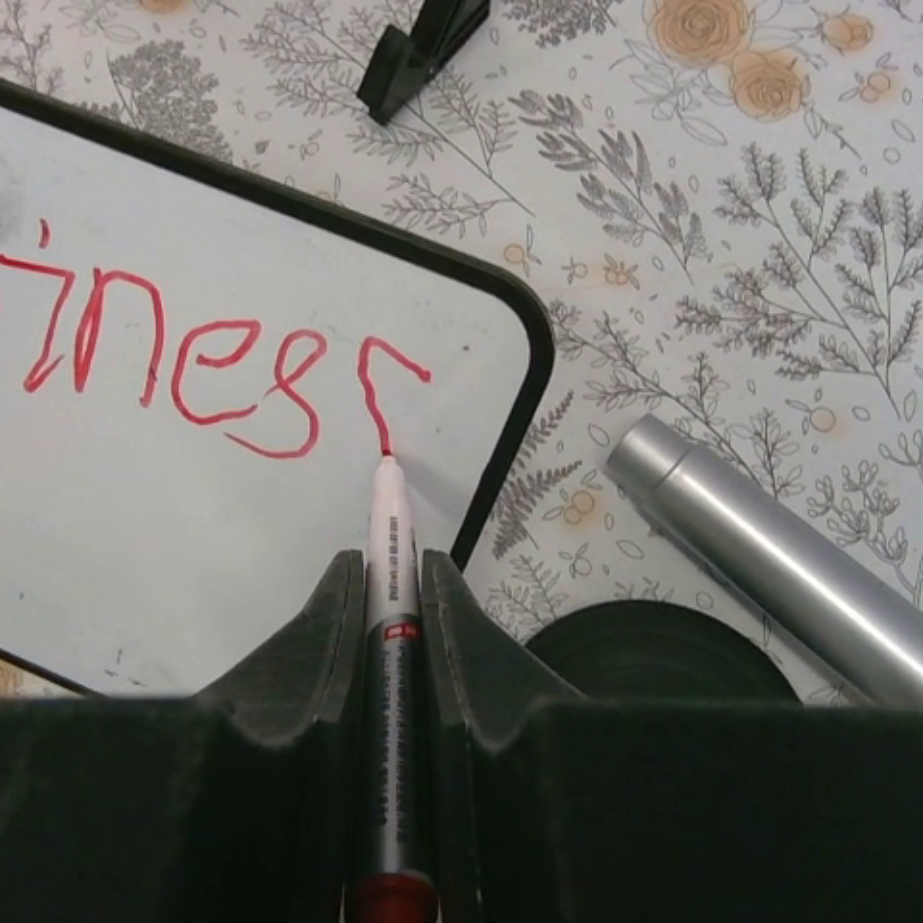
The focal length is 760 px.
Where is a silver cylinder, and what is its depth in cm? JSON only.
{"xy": [770, 556], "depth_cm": 24.9}
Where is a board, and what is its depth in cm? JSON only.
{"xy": [106, 374], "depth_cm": 21.0}
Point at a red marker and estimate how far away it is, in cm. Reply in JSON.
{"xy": [389, 883], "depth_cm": 7.7}
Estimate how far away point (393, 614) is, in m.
0.12
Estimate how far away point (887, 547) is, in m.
0.27
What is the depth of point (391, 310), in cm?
18.0
